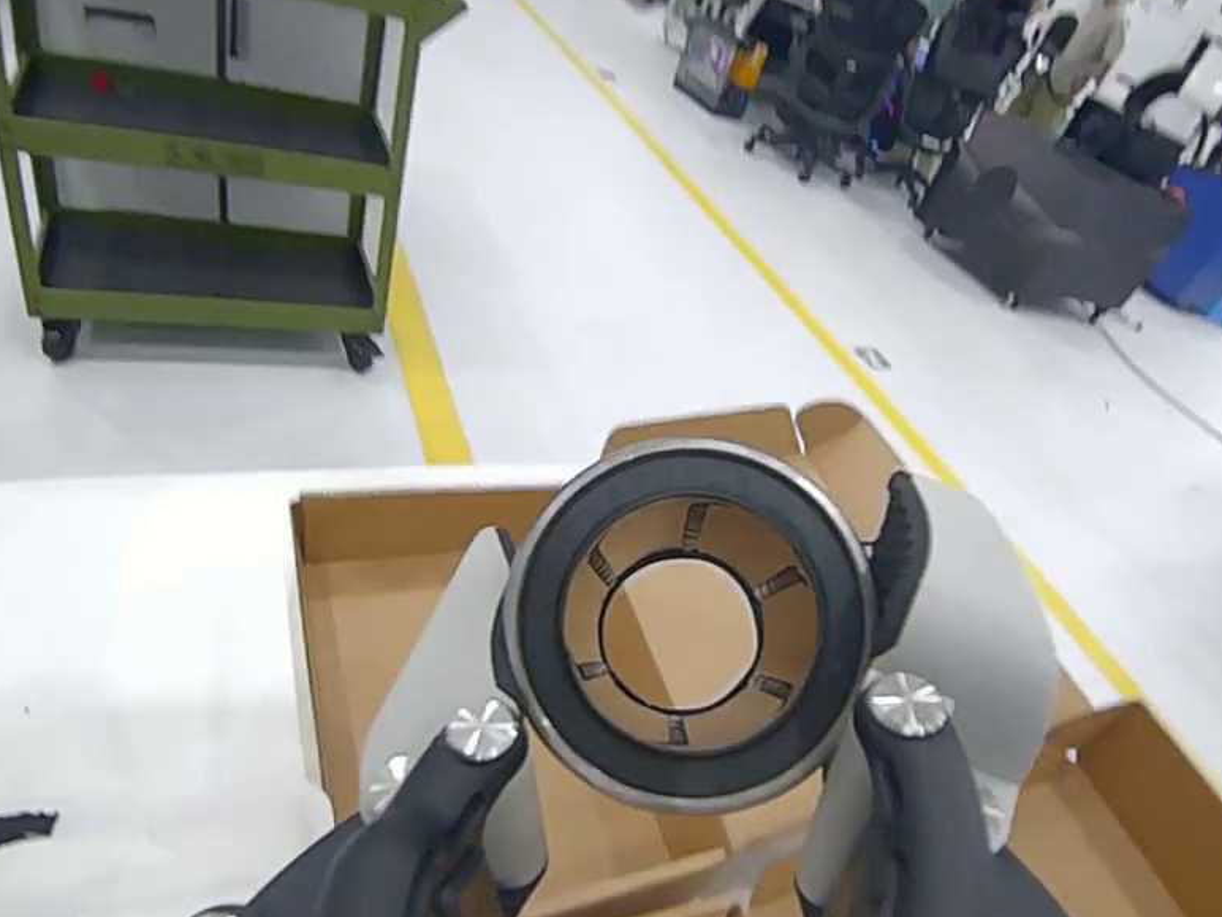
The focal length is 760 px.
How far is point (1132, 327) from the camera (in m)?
3.629
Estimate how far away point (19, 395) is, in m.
1.322
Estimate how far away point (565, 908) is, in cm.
38.8
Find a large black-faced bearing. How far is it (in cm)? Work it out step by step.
Pixel: (741, 512)
Endpoints: (617, 797), (755, 452)
Size in pixels = √((755 − 617)² + (797 − 452)²) = 372 px
Actual size ≈ 5.2 cm
Depth = focal length × actual size / size in pixels = 760 × 5.2 / 372 = 10.6 cm
